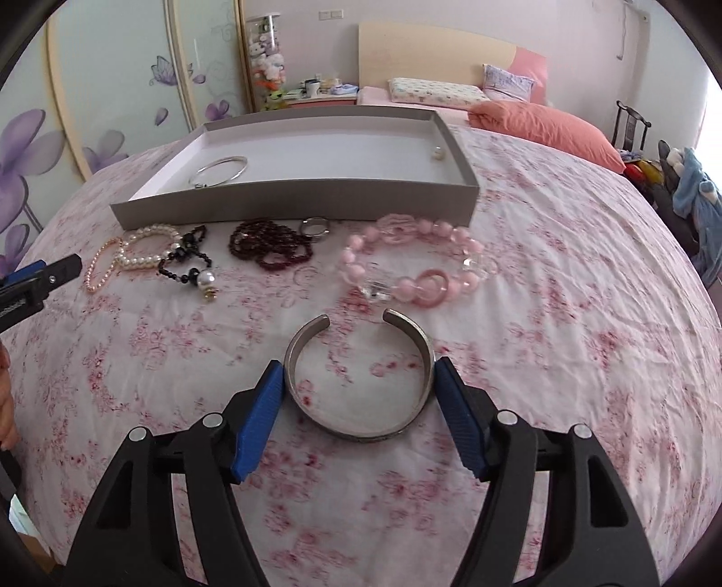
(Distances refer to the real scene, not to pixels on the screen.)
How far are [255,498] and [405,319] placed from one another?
109 millimetres

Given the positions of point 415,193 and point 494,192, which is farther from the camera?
point 494,192

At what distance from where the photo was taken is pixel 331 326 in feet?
0.463

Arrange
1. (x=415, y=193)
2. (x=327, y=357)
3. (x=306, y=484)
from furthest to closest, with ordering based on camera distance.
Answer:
(x=415, y=193) > (x=327, y=357) > (x=306, y=484)

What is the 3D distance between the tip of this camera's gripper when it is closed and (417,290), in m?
0.050

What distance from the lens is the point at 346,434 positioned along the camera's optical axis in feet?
0.339

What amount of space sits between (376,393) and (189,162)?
36.0 centimetres

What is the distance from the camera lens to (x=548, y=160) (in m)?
0.293

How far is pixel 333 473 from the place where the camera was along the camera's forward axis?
0.097 meters

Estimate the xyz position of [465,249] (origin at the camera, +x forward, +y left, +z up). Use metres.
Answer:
(0.171, -0.069, 0.028)

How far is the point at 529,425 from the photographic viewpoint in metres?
0.066

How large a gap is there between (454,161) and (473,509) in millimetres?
252

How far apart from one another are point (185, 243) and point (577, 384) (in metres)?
0.273

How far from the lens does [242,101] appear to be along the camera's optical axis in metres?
1.630

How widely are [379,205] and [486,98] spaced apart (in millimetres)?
1866

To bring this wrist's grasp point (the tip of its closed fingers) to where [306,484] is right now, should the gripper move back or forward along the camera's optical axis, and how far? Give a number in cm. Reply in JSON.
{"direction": "back", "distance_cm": 3.6}

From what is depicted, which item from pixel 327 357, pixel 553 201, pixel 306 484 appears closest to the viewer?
pixel 306 484

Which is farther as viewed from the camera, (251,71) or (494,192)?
(251,71)

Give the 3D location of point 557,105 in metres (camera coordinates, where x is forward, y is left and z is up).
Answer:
(1.546, -1.729, 1.639)

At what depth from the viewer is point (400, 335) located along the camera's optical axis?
5.40 inches

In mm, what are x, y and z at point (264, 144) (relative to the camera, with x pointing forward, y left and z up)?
(295, 119, 183)

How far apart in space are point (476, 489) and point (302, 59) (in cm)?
239.1

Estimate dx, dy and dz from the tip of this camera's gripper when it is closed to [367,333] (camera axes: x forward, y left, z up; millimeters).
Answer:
(9, -3, 17)

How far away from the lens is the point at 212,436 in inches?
2.55

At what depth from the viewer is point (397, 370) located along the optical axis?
0.411 feet

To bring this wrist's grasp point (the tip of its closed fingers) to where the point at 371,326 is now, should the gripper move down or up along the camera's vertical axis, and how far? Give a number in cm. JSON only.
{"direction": "up", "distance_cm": 2.0}
